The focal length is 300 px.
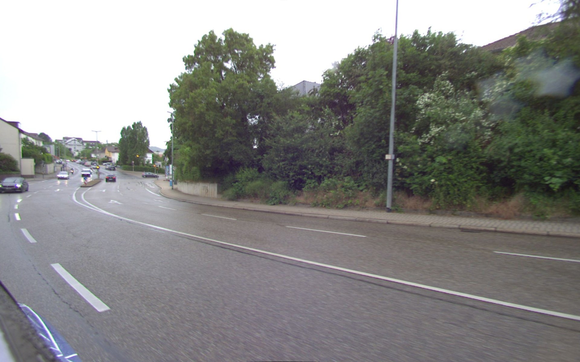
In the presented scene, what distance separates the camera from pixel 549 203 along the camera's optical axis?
976cm

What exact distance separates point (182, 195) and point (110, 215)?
1789 cm

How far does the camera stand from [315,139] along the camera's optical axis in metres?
17.5

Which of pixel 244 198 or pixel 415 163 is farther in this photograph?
pixel 244 198

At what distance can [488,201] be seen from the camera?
10.8 m

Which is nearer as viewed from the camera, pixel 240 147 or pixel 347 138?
pixel 347 138

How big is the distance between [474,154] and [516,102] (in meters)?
2.48

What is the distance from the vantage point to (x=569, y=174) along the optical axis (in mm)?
9370

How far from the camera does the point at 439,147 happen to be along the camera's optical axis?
12.1m

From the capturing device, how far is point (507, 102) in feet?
36.3

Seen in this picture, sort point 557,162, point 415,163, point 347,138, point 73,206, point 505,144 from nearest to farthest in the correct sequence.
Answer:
point 557,162 → point 505,144 → point 415,163 → point 347,138 → point 73,206

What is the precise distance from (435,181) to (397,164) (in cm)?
179

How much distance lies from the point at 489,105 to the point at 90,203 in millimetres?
26400

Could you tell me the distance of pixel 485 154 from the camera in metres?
11.0

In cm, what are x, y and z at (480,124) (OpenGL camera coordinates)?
(801, 221, -1240)

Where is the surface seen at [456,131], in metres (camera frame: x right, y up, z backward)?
(6.80, 1.86, -12.01)

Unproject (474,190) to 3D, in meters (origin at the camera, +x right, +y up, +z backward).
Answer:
(6.89, -0.37, -10.97)

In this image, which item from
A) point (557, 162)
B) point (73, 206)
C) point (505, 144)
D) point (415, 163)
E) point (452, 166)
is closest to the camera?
point (557, 162)

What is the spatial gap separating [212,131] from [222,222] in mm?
11885

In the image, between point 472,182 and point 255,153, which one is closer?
point 472,182

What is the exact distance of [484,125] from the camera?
12.2 metres

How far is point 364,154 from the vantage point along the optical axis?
1472 cm

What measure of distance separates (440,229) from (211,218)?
907cm
